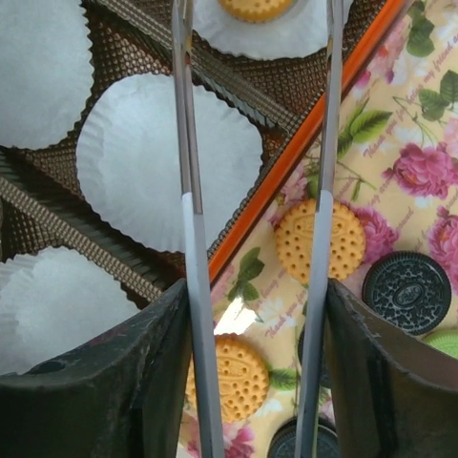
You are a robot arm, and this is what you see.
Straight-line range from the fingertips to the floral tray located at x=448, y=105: 6.1 inches.
